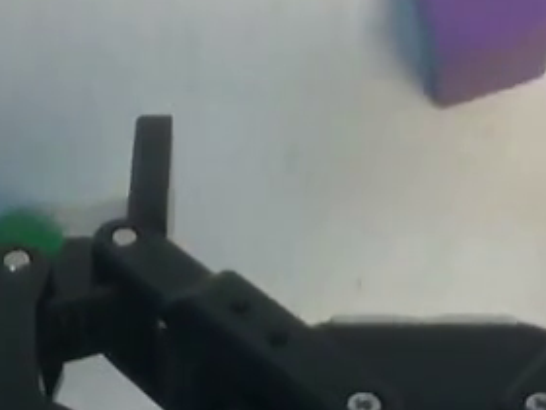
**From the camera, how far is the point at (307, 158) in cm?**
approximately 33.1 centimetres

**Distance of the point at (412, 280) from the lens in cm?**
approximately 35.7 centimetres

**Estimate depth: the point at (68, 61). In cm, please.**
approximately 30.9 centimetres

